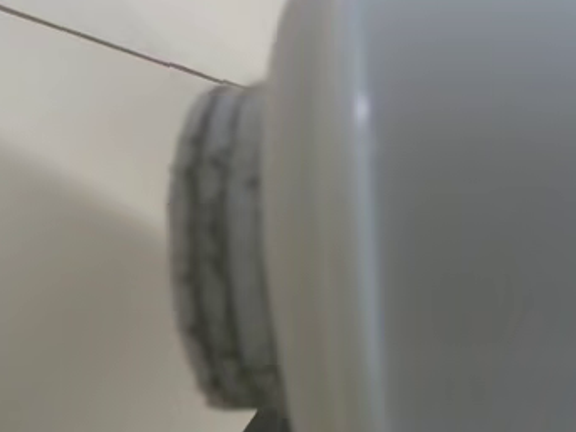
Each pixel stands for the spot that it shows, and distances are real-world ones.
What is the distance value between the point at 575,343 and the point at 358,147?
0.063 ft

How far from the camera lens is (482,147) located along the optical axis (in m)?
0.042

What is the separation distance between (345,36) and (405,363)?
2.2cm

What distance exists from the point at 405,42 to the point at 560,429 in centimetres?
2.9

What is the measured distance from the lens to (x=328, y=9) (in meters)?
0.047

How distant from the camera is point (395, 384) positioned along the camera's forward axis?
0.044 meters

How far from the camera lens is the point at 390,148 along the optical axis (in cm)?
4.2

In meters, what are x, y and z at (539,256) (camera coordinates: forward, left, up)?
(0.041, -0.016, -0.003)

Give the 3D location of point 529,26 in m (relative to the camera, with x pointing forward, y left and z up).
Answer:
(0.045, -0.016, 0.013)

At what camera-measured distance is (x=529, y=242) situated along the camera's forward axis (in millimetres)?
41

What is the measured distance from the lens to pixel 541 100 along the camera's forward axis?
0.043 m

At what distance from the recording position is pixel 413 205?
0.042 m

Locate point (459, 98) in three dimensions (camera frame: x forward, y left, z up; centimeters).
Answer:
(4.3, -1.1, 0.8)

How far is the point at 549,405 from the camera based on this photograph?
42 mm

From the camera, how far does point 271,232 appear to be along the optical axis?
0.147 ft

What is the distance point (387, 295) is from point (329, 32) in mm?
18

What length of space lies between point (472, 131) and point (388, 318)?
13 millimetres
